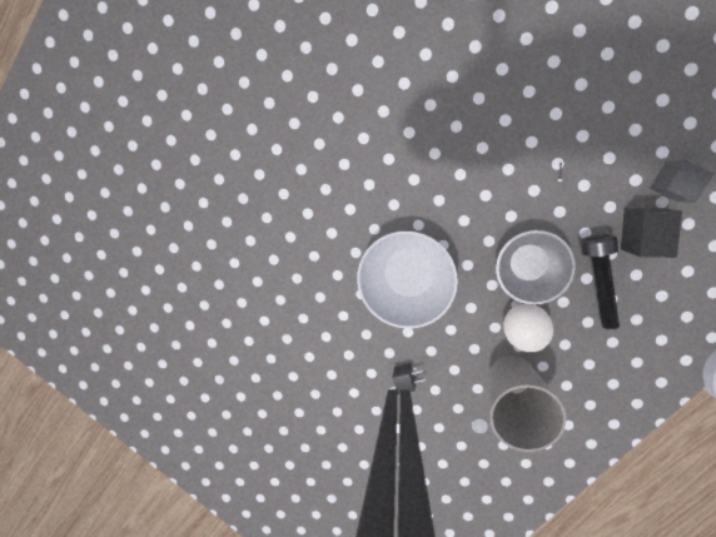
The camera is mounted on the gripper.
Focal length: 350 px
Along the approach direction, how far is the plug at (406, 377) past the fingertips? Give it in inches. 9.4 inches forward.
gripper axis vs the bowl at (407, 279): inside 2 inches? no
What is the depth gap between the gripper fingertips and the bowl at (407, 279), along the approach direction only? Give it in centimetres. The bowl at (407, 279) is 29.5 centimetres ahead.
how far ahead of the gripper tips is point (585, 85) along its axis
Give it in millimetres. Point (585, 85): 344 millimetres.
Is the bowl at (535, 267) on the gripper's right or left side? Right!
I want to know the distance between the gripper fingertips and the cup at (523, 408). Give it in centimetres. 37.8 centimetres away.
